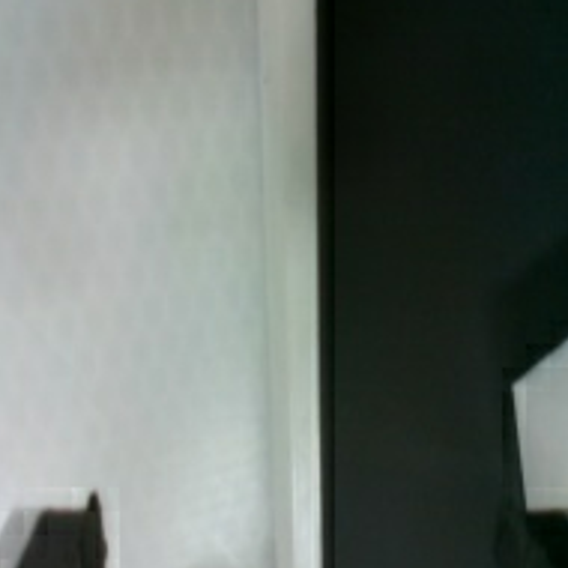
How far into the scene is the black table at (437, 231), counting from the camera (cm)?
13.3 centimetres from the camera.

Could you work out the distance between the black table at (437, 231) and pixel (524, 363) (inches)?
Somewhere around 1.6 inches.

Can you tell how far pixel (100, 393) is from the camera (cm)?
Roughly 11.5 centimetres.

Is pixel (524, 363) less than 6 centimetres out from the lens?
no

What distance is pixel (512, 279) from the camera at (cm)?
14.2 centimetres or so.

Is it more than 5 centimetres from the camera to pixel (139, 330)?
yes

